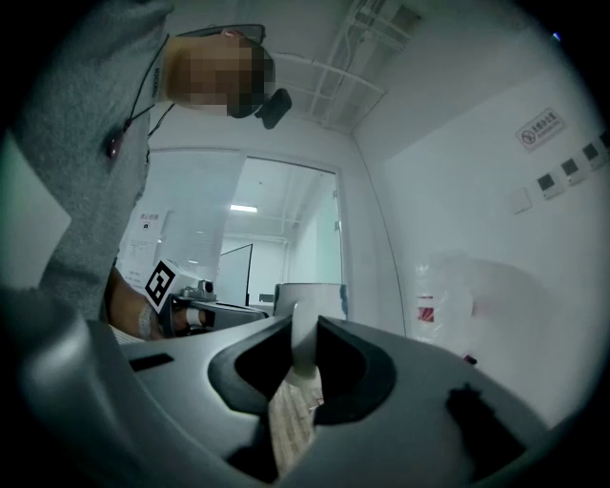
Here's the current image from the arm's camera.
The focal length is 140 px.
| the spot at (355,196)–the spot at (195,181) distance (centimetres) | 142.9 |
| the spot at (288,271)–the spot at (290,274) distance (centimetres) | 11.8 |
| the spot at (213,200)–the spot at (402,153) distance (centimetres) | 149.0 |
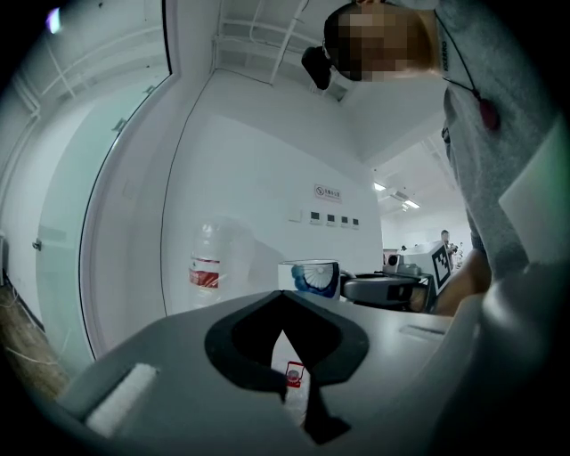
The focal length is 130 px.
| the spot at (297,154)–the spot at (224,278) distance (centimetres) | 97.7 |
| the spot at (264,181)–the spot at (270,270) distance (centimetres) | 55.6 |
| the spot at (174,297)–the spot at (403,212) distance (centimetres) | 592.8 |
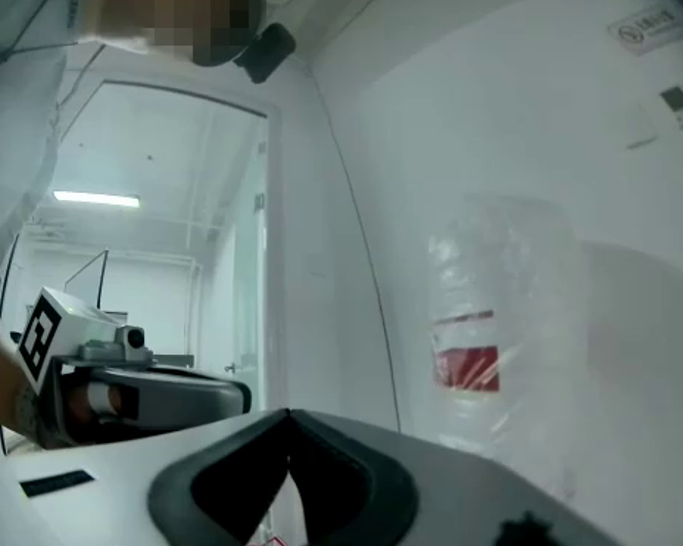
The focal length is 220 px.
| the spot at (323,245)–the spot at (221,189) distance (centimetres) | 268.4 |
| the spot at (178,168)–the spot at (208,356) distance (centimetres) | 288.4 |
| the spot at (136,211)–the spot at (208,221) distance (centimetres) | 117.5 |
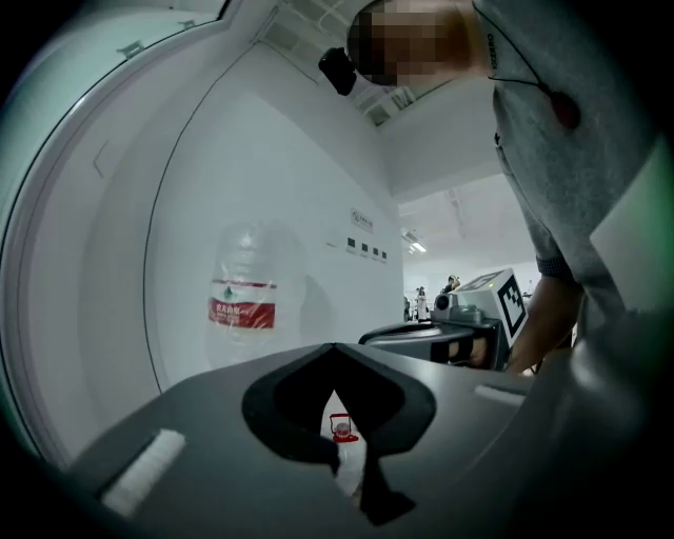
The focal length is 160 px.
| the spot at (302,283)–the spot at (240,323) distance (centimetres) | 20.4 |
| the spot at (389,268)–the spot at (304,178) distance (centimetres) | 88.4 |
| the spot at (309,155)–the spot at (317,286) distance (centimetres) | 70.5 |
